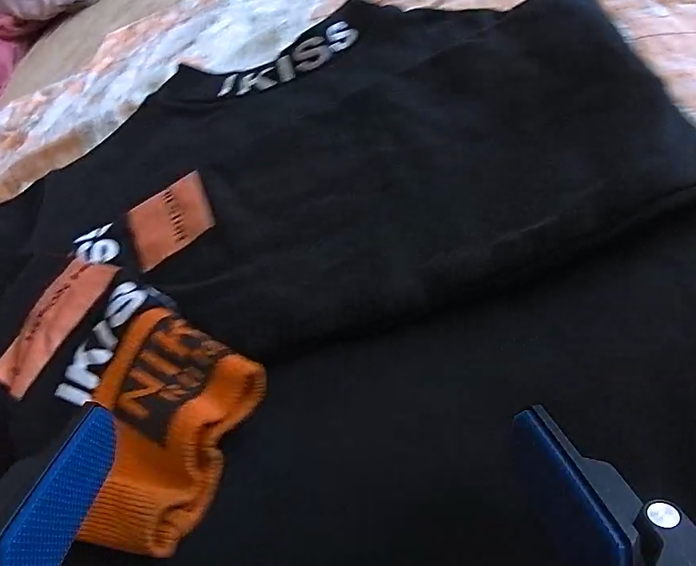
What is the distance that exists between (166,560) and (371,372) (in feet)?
0.31

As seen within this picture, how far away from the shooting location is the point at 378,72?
25.8 cm

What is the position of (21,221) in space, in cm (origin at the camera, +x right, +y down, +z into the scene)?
(-22.3, -4.2, 28.2)

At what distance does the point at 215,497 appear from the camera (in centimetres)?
14.4

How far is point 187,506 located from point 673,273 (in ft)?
0.58

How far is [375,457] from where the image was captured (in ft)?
0.46

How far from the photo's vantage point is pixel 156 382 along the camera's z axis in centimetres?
15.4

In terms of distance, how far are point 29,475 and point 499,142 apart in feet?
0.65

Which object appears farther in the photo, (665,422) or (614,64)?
(614,64)

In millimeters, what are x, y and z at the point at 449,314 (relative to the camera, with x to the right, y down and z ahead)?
(34, 10, 161)

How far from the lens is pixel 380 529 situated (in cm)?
12.6

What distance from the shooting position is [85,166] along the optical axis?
0.974ft

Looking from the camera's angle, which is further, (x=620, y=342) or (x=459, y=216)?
(x=459, y=216)

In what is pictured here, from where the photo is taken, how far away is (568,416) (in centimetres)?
12.9

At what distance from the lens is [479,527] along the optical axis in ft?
0.39

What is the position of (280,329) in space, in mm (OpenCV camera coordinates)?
(-23, 16, 167)

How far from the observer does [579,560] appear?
7.4cm

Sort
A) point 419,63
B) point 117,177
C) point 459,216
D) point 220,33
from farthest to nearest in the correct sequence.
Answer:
1. point 220,33
2. point 117,177
3. point 419,63
4. point 459,216

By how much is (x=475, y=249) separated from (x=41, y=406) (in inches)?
6.87

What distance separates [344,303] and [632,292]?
9.8 centimetres

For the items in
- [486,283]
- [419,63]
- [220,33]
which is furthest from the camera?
[220,33]

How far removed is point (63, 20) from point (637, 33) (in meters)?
1.16
